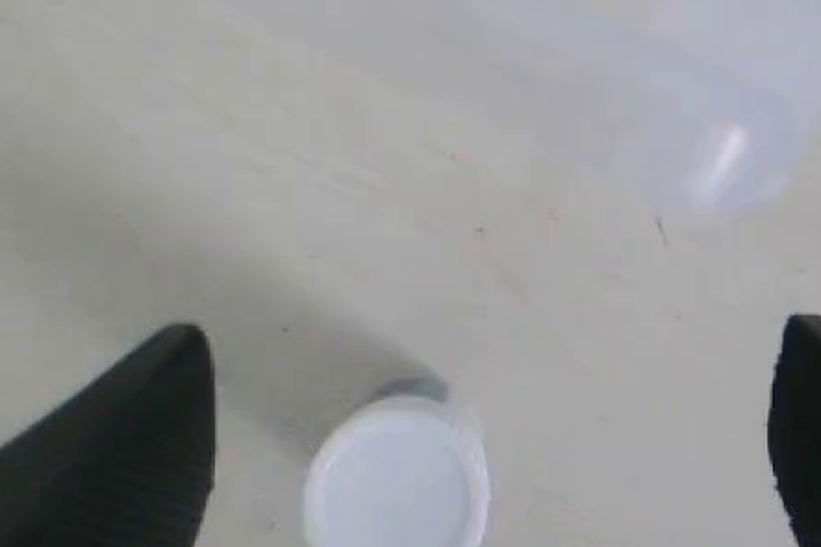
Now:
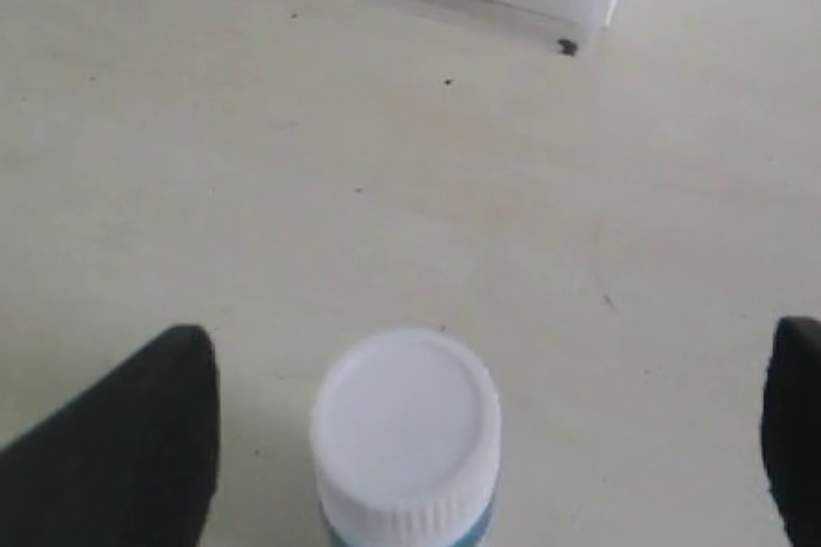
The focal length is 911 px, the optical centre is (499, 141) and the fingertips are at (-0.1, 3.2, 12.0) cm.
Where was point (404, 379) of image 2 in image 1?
[397, 468]
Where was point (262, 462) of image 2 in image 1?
[290, 338]
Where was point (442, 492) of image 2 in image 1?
out of view
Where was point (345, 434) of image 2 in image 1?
[331, 518]
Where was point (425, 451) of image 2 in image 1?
out of view
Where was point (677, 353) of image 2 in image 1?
[716, 303]
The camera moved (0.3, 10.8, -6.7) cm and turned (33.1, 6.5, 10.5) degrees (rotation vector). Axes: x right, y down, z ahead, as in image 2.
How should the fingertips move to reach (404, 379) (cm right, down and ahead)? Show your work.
Match in image 1: (397, 468)
Lens distortion: small
Without the rotation = (397, 468) rotated by (-33.1, -6.5, -10.5) degrees = (365, 1401)
Disparity in y = 1401 − 379 = 1022 px
Pixels from centre = 1401 − 141 = 1260 px
Depth = (focal length × move down − pixels from centre × move ahead) ÷ disparity = (911 × 10.8 − 1260 × (-6.7)) ÷ 1022 = (9838.8 − (-8442)) ÷ 1022 = 18280.8 ÷ 1022 = 17.9 cm
Right of the camera = (x − centre x) × depth ÷ focal length = (404 − 499) × 17.9 ÷ 911 = -1.9 cm
Down from the camera = (y − centre y) × depth ÷ focal length = (379 − 141) × 17.9 ÷ 911 = 4.7 cm
Offset = (right, down, depth) − fingertips = (-1.9, 4.7, 17.9) − (-0.1, 3.2, 12.0) = (-1.8, 1.5, 5.9) cm
Would the fingertips close on that exact spot? no
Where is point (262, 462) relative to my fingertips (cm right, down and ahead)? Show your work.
Match in image 1: (290, 338)
Lens distortion: small
Without the rotation = (290, 338) rotated by (-33.1, -6.5, -10.5) degrees = (184, 1160)
Disparity in y = 1160 − 462 = 698 px
Pixels from centre = 1160 − 141 = 1019 px
Depth = (focal length × move down − pixels from centre × move ahead) ÷ disparity = (911 × 10.8 − 1019 × (-6.7)) ÷ 698 = (9838.8 − (-6827.3)) ÷ 698 = 16666.1 ÷ 698 = 23.9 cm
Right of the camera = (x − centre x) × depth ÷ focal length = (262 − 499) × 23.9 ÷ 911 = -6.2 cm
Down from the camera = (y − centre y) × depth ÷ focal length = (462 − 141) × 23.9 ÷ 911 = 8.4 cm
Offset = (right, down, depth) − fingertips = (-6.2, 8.4, 23.9) − (-0.1, 3.2, 12.0) = (-6.1, 5.2, 11.9) cm
Would the fingertips close on that exact spot? no
